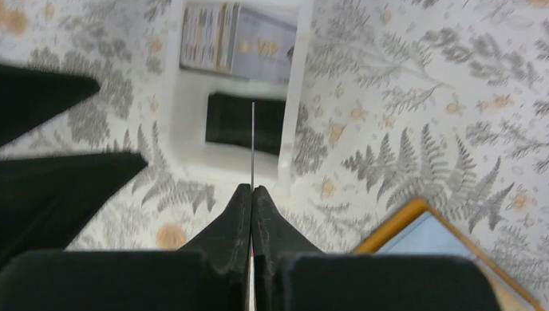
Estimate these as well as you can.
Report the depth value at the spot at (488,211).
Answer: ~0.343 metres.
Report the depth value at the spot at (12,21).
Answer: ~0.398 metres.
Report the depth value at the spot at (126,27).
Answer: ~0.375 metres.
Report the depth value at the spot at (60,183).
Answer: ~0.149 metres.
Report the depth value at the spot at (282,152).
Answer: ~0.346 metres.
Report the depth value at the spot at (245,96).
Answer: ~0.360 metres.
